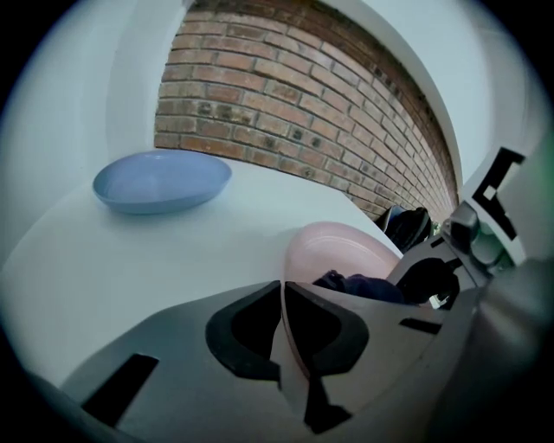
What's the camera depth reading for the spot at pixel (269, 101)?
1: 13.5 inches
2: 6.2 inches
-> 1
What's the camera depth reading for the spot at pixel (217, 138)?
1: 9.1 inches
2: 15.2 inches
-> 2
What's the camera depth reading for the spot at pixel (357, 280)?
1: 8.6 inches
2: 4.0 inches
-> 2
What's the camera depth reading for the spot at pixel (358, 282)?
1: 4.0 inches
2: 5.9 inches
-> 1
